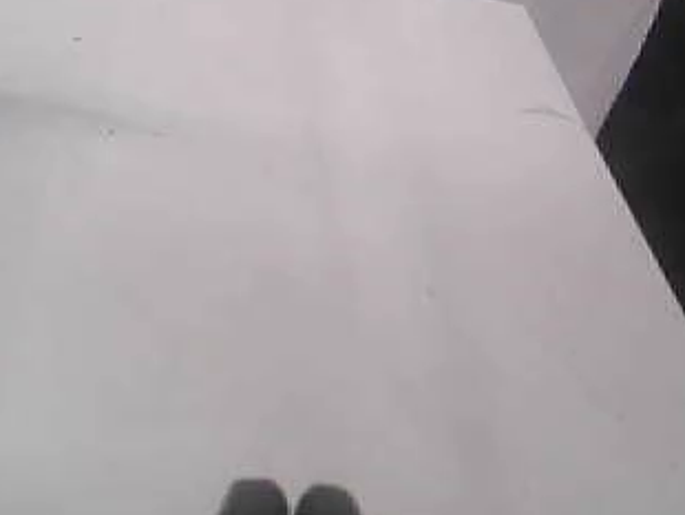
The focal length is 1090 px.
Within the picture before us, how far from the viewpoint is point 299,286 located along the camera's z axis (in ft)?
1.418

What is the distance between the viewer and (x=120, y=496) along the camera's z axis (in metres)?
0.323

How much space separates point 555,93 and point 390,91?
0.120m

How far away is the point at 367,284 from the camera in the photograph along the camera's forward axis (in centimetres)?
44.7

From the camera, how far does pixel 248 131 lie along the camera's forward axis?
518 millimetres

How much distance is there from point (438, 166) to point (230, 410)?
221mm

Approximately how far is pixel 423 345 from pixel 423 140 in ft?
0.553

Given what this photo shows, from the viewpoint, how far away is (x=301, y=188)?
49.1 centimetres

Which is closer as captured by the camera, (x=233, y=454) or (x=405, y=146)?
(x=233, y=454)

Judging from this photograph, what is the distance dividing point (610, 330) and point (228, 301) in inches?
6.68

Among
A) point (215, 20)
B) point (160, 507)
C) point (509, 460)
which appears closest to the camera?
point (160, 507)

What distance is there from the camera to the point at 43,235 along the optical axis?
41.1 cm

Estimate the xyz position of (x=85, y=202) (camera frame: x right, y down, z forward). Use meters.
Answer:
(-0.104, -0.022, 0.435)

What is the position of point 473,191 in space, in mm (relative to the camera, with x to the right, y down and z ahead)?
(64, -32, 535)

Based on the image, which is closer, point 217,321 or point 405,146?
point 217,321

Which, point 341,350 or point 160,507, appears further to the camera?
point 341,350

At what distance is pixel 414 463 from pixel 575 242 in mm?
191

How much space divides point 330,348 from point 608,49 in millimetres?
543

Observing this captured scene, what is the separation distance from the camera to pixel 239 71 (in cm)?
56.5

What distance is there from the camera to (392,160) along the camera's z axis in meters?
0.537

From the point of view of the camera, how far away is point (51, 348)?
1.195 feet

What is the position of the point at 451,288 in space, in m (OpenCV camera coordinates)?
(0.046, 0.013, 0.462)

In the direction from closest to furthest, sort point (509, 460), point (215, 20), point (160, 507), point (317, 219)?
point (160, 507)
point (509, 460)
point (317, 219)
point (215, 20)
